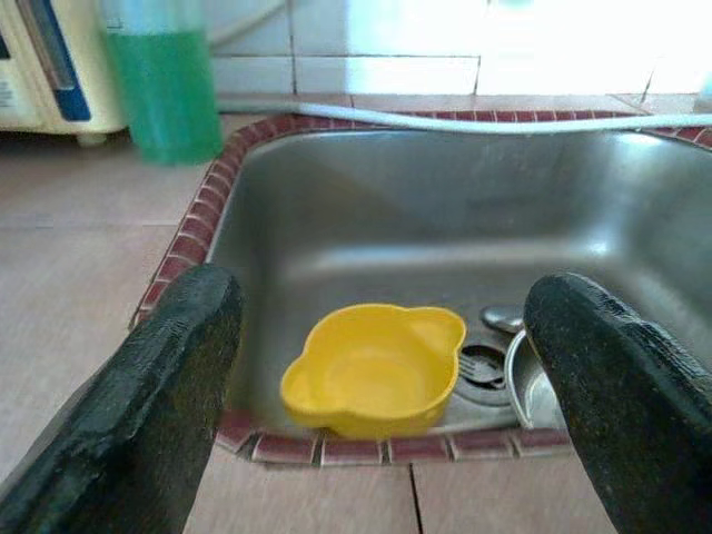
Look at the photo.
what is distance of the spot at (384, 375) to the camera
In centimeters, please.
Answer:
33.3
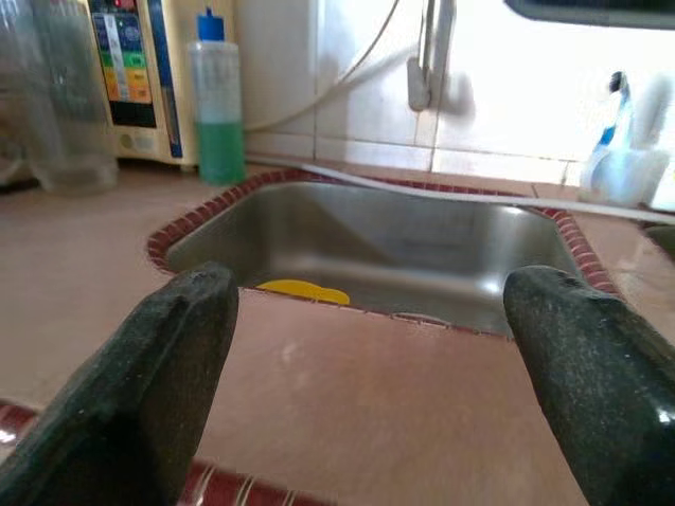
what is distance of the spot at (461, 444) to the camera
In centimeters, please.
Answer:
20.7
